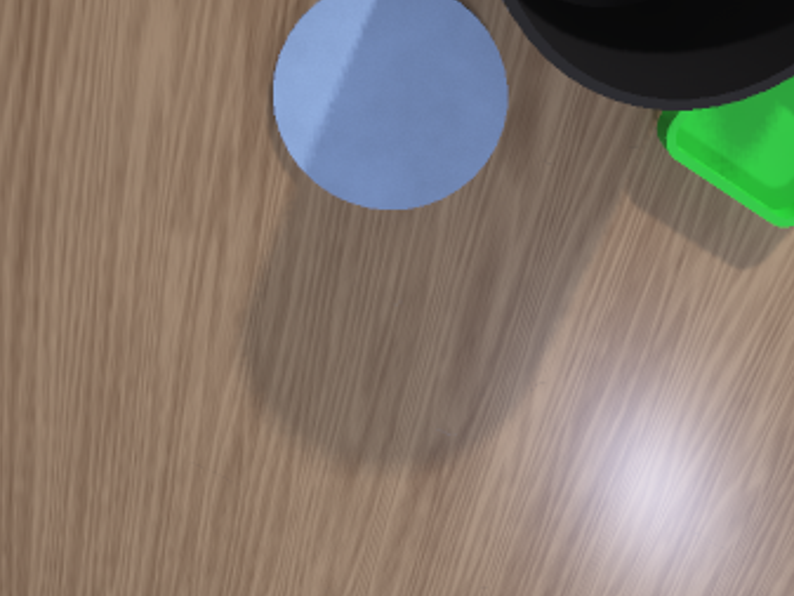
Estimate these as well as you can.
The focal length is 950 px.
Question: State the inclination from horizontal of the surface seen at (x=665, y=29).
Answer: 85°

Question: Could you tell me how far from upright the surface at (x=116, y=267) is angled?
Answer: 90°

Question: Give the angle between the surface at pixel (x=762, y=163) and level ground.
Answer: 0°

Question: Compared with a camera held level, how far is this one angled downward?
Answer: 62°

